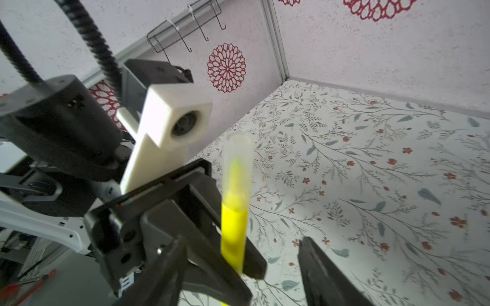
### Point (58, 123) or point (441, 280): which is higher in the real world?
Of point (58, 123) and point (441, 280), point (58, 123) is higher.

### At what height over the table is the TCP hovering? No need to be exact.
To bring its tips level with the table, the hand must descend 276 millimetres.

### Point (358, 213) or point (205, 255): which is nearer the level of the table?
The one that's lower is point (358, 213).

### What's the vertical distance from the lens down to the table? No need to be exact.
The lens's height over the table is 370 millimetres.

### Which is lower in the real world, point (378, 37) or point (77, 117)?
The one that's lower is point (378, 37).

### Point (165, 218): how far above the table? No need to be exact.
Measured up from the table, point (165, 218) is at 294 millimetres.

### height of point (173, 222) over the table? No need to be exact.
Point (173, 222) is 291 millimetres above the table.

